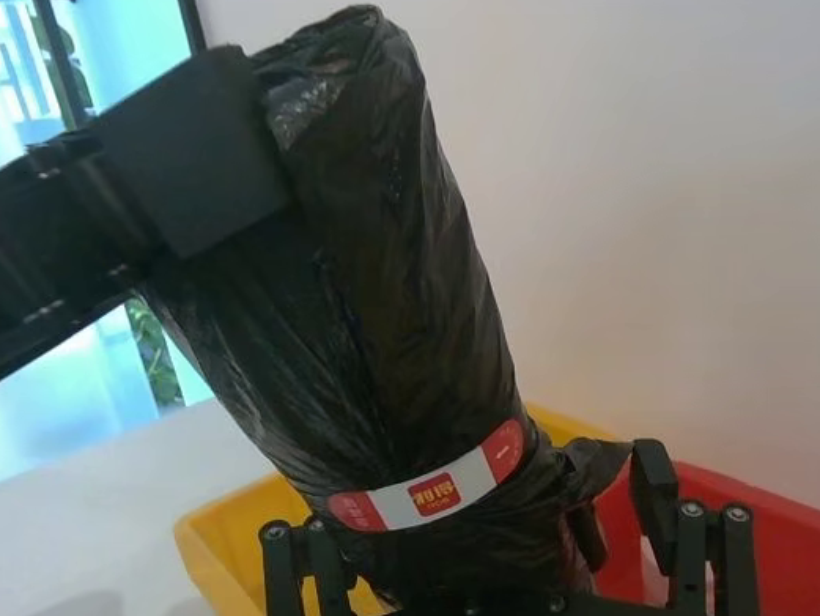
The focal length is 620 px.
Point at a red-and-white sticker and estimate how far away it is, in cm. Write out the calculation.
Location: (443, 490)
Endpoints: (347, 524), (521, 448)
Size in the image = sqrt((521 - 347)^2 + (524 - 448)^2) = 190 px
True size: about 3.7 cm
Distance = focal length * true size / size in the image = 620 * 3.7 / 190 = 12.1 cm
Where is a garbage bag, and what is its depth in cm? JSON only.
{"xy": [342, 323], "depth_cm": 9.6}
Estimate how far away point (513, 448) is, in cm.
11.9
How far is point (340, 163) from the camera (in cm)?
7.8
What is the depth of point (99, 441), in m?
0.639
